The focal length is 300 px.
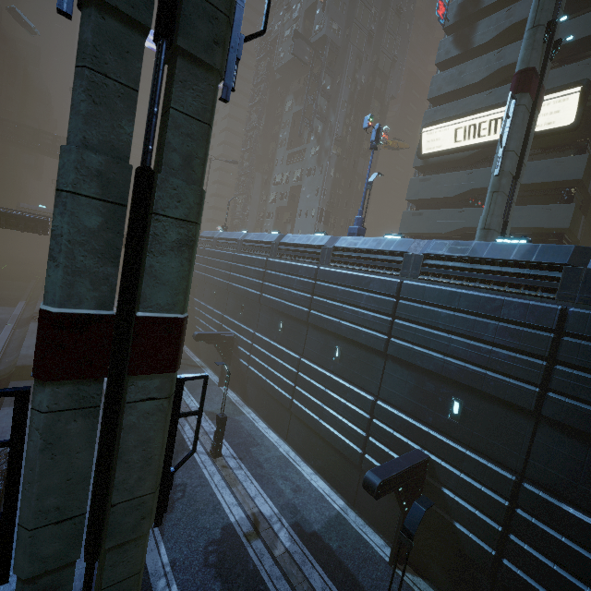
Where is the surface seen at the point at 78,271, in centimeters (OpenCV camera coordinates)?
(-333, -37, 453)

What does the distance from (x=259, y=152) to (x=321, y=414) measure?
48.0 m

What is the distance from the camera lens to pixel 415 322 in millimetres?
13555

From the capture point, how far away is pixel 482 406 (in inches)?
440

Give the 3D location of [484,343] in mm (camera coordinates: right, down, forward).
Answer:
(7229, 1856, 11312)

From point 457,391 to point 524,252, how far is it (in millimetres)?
5922

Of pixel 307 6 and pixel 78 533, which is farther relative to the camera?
pixel 307 6

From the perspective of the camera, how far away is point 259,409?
22.6 meters

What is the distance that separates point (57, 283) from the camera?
4.41 meters

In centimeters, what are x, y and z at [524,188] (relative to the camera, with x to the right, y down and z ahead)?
(1639, -765, 2119)

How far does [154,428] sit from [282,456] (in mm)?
14726

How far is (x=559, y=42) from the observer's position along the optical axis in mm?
13742

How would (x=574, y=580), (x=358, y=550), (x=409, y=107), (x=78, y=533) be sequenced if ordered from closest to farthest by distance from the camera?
1. (x=78, y=533)
2. (x=574, y=580)
3. (x=358, y=550)
4. (x=409, y=107)

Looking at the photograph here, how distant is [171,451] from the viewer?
632 cm

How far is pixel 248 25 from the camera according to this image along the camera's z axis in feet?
219

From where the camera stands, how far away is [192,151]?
5250mm

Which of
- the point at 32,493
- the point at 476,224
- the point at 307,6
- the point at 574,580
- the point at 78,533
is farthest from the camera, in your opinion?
the point at 307,6

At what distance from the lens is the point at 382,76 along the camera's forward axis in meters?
43.8

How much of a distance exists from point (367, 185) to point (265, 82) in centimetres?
5078

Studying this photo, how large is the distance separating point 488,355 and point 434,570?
906 cm

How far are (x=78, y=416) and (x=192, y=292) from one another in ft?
107

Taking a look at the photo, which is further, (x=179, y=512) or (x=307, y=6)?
(x=307, y=6)
